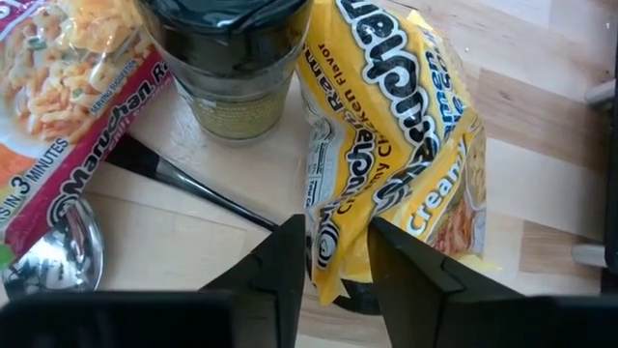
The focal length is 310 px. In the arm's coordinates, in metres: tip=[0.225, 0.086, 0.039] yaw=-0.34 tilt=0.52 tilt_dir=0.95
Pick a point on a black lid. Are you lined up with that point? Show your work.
Black lid: at (227, 58)
Spot straight below the gripper: (338, 228)
Gap right in the image ~ -0.037 m
Gap up in the image ~ 0.041 m
Image right, in the arm's axes = (cos(yaw), sin(yaw)) = (cos(-0.34), sin(-0.34)) = (0.943, -0.333)
Image up, in the arm's axes = (-sin(yaw), cos(yaw)) = (0.333, 0.943)
Move = gap right * image right + gap up * image up = -0.037 * (0.943, -0.333) + 0.041 * (0.333, 0.943) = (-0.021, 0.051) m
Goal = tip + move = (0.225, 0.086) + (-0.021, 0.051) = (0.204, 0.137) m
Distance to move = sqrt((-0.021)**2 + 0.051**2) = 0.055 m
Lined up (within 0.02 m)? 0.055 >= 0.02, so no
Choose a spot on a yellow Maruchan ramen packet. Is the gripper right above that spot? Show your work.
Yellow Maruchan ramen packet: at (387, 126)
Spot straight below the gripper: (338, 228)
Gap right in the image ~ 0.014 m
Gap up in the image ~ 0.033 m
Image right, in the arm's axes = (cos(yaw), sin(yaw)) = (cos(-0.34), sin(-0.34)) = (0.943, -0.333)
Image up, in the arm's axes = (-sin(yaw), cos(yaw)) = (0.333, 0.943)
Move = gap right * image right + gap up * image up = 0.014 * (0.943, -0.333) + 0.033 * (0.333, 0.943) = (0.024, 0.026) m
Goal = tip + move = (0.225, 0.086) + (0.024, 0.026) = (0.249, 0.112) m
Distance to move = sqrt(0.024**2 + 0.026**2) = 0.035 m
Lined up (within 0.02 m)? 0.035 >= 0.02, so no
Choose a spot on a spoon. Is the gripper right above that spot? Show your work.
Spoon: at (48, 256)
Spot straight below the gripper: (338, 228)
Gap right in the image ~ -0.105 m
Gap up in the image ~ -0.012 m
Image right, in the arm's axes = (cos(yaw), sin(yaw)) = (cos(-0.34), sin(-0.34)) = (0.943, -0.333)
Image up, in the arm's axes = (-sin(yaw), cos(yaw)) = (0.333, 0.943)
Move = gap right * image right + gap up * image up = -0.105 * (0.943, -0.333) + (-0.012) * (0.333, 0.943) = (-0.103, 0.024) m
Goal = tip + move = (0.225, 0.086) + (-0.103, 0.024) = (0.122, 0.110) m
Distance to move = sqrt((-0.103)**2 + 0.024**2) = 0.106 m
Lined up (within 0.02 m)? 0.106 >= 0.02, so no
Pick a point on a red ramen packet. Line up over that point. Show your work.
Red ramen packet: at (67, 106)
Spot straight below the gripper: (338, 228)
Gap right in the image ~ -0.096 m
Gap up in the image ~ 0.041 m
Image right, in the arm's axes = (cos(yaw), sin(yaw)) = (cos(-0.34), sin(-0.34)) = (0.943, -0.333)
Image up, in the arm's axes = (-sin(yaw), cos(yaw)) = (0.333, 0.943)
Move = gap right * image right + gap up * image up = -0.096 * (0.943, -0.333) + 0.041 * (0.333, 0.943) = (-0.077, 0.071) m
Goal = tip + move = (0.225, 0.086) + (-0.077, 0.071) = (0.148, 0.157) m
Distance to move = sqrt((-0.077)**2 + 0.071**2) = 0.105 m
Lined up before the move (within 0.02 m)? 0.105 >= 0.02, so no
